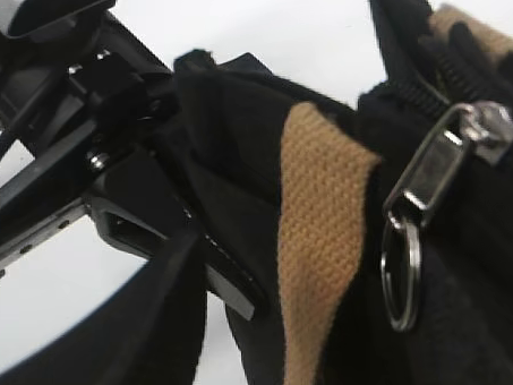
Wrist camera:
<question>To avoid crossing, the arm entering from the image's right edge should take which object, the zipper located at (446, 161) or the tan handle located at (316, 237)?</question>
<answer>the zipper</answer>
<question>If a tracker's offset is estimated x minus true x (rightward positive), and it put the estimate on the zipper located at (446, 161) when the truth was the tan handle located at (316, 237), is the offset positive or negative?</question>
<answer>positive</answer>
